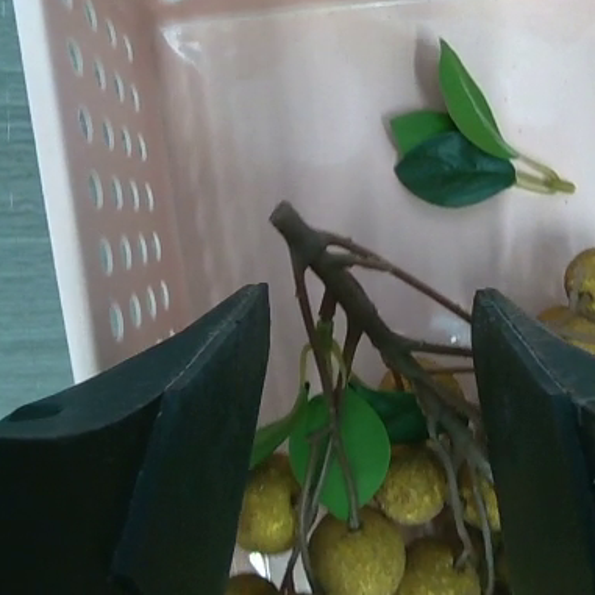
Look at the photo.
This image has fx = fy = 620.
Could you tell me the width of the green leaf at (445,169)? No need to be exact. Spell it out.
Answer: thirty-two millimetres
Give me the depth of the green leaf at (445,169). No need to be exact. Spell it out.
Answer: two hundred ten millimetres
